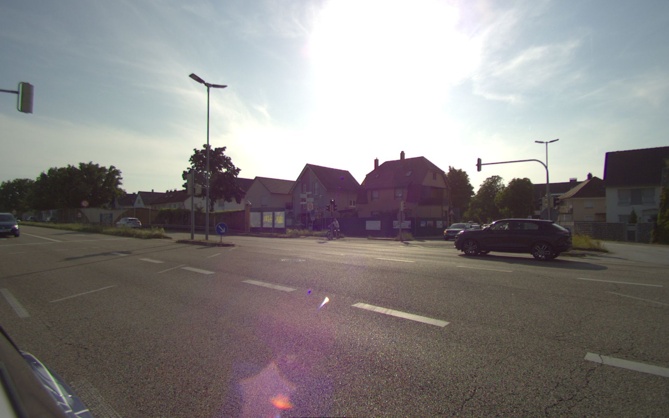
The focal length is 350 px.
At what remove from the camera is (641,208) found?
3631 centimetres

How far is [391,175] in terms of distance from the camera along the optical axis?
5060 centimetres

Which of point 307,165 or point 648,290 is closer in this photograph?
point 648,290

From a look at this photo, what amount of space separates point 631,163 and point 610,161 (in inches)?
86.9

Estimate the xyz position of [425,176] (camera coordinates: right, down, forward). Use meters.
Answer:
(12.82, -4.06, 46.49)

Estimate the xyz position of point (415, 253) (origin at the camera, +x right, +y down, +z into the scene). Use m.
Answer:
(3.75, 1.94, 15.08)

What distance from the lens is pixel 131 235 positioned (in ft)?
75.9

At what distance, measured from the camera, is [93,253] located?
13311 mm

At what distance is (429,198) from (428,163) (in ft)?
23.8

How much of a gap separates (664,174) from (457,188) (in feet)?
97.4

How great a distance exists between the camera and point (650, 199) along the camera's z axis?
36.1 metres

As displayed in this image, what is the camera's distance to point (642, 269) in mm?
10285

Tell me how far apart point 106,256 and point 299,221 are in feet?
157

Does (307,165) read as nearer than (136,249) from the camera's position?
No

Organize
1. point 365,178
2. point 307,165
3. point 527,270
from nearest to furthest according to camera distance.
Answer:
1. point 527,270
2. point 365,178
3. point 307,165

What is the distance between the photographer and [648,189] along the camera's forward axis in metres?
36.1

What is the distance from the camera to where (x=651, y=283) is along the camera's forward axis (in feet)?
24.6

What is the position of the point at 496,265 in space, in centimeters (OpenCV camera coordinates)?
(520, 174, 1082)

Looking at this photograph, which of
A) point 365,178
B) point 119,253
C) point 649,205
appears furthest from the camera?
point 365,178

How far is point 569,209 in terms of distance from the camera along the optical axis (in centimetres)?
6350

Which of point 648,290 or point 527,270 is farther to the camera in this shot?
point 527,270

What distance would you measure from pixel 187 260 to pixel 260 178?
59388mm

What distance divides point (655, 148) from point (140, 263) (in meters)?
52.7
